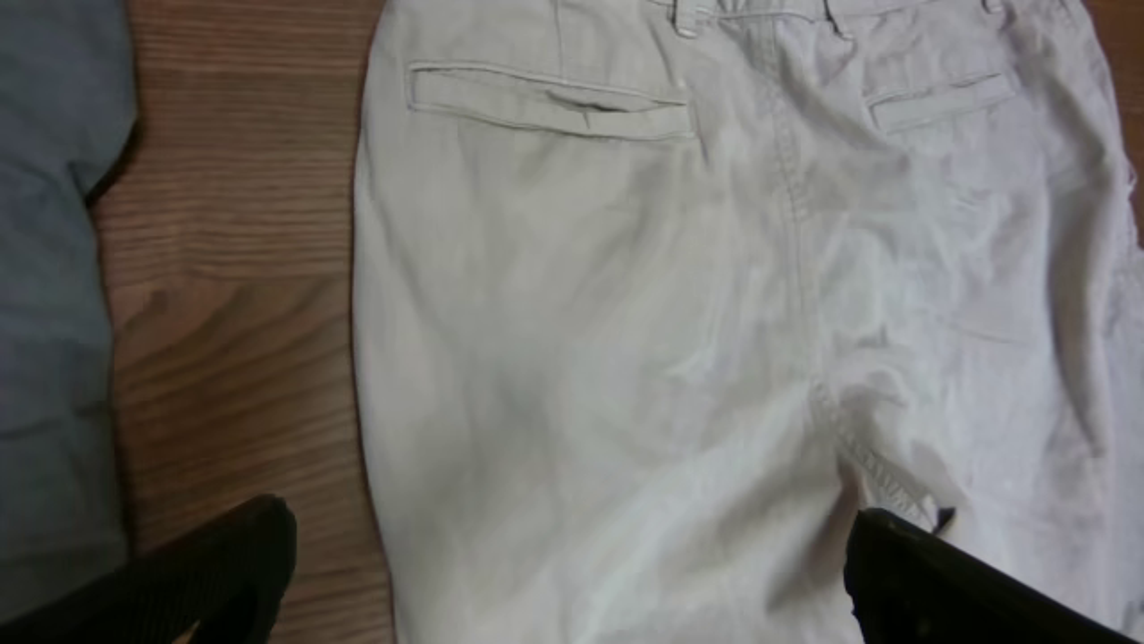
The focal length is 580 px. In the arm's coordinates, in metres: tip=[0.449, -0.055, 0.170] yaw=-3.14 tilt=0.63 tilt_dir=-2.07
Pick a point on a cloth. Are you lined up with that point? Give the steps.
Cloth: at (744, 233)
Going straight down, the gripper lands at: (442, 429)
Error right in the picture ≈ 0.161 m
Error up in the picture ≈ 0.105 m
Picture right, in the arm's axes = (cos(yaw), sin(yaw)) = (cos(-3.14), sin(-3.14)) = (-1.000, -0.002)
Picture up, in the arm's axes = (-sin(yaw), cos(yaw)) = (0.002, -1.000)
Move = error right × picture right + error up × picture up = 0.161 × (-1.000, -0.002) + 0.105 × (0.002, -1.000) = (-0.161, -0.105) m
Goal = tip + move = (0.449, -0.055) + (-0.161, -0.105) = (0.288, -0.160) m
Distance to move = √((-0.161)² + (-0.105)²) = 0.192 m
Lined up (within 0.02 m)? 0.192 ≥ 0.02, so no
